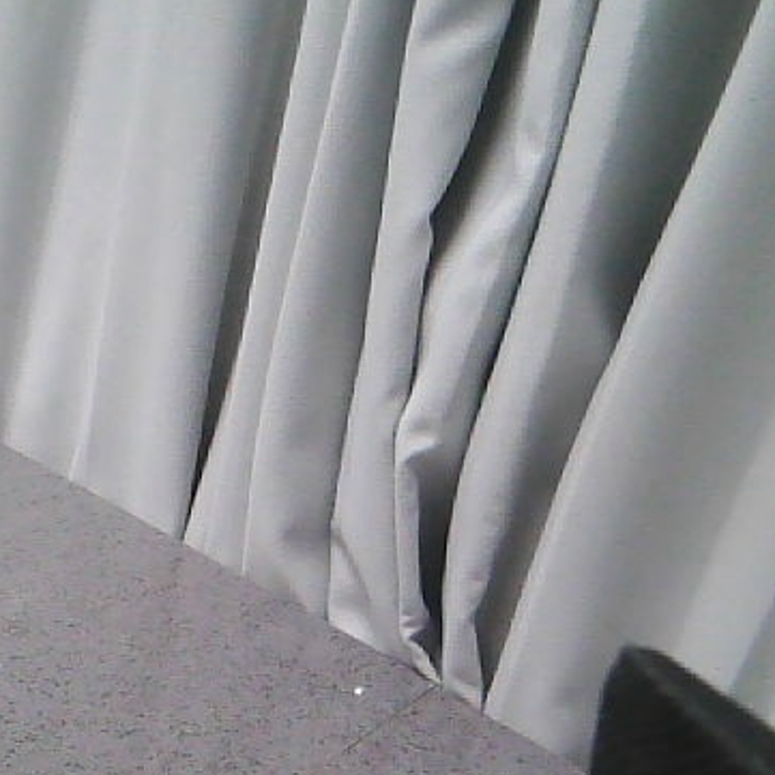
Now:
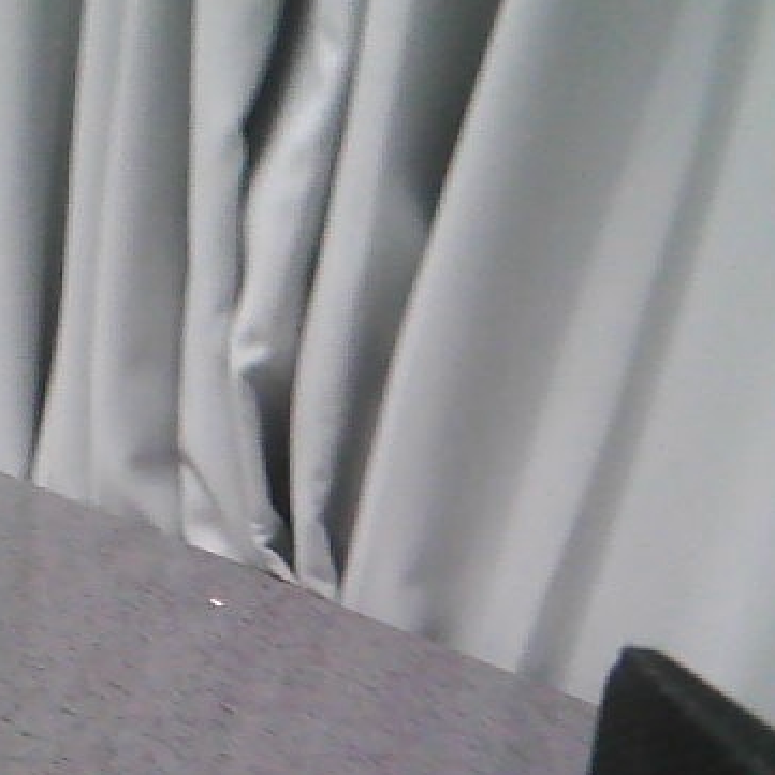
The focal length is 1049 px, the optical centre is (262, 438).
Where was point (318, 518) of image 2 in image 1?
[470, 619]
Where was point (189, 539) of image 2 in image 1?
[334, 622]
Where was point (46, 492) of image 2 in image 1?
[198, 555]
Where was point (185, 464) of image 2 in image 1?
[338, 545]
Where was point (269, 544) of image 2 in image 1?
[416, 638]
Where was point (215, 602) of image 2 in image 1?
[357, 690]
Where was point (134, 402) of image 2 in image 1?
[294, 474]
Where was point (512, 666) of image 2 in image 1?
out of view
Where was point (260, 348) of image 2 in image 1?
[429, 438]
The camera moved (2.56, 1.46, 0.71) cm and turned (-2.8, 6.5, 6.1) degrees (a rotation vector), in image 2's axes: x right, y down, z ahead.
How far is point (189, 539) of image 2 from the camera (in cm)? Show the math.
Match in image 1: (334, 622)
Lens distortion: small
With the camera's turn undone = (334, 622) rotated by (2.8, -6.5, -6.1) degrees = (231, 567)
Shift in x = 231 - 189 = 42 px
Pixels from centre = 231 - 262 = -31 px
Depth = (focal length × move right - pixels from centre × move ahead) / shift = (1049 × 2.56 - (-31) × 0.71) / 42 = (2685.44 - (-22.01)) / 42 = 2707.45 / 42 = 64.5 cm
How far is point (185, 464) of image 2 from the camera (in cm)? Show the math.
Match in image 1: (338, 545)
Lens distortion: small
With the camera's turn undone = (338, 545) rotated by (2.8, -6.5, -6.1) degrees = (227, 491)
Shift in x = 227 - 185 = 42 px
Pixels from centre = 227 - 262 = -35 px
Depth = (focal length × move right - pixels from centre × move ahead) / shift = (1049 × 2.56 - (-35) × 0.71) / 42 = (2685.44 - (-24.85)) / 42 = 2710.29 / 42 = 64.5 cm
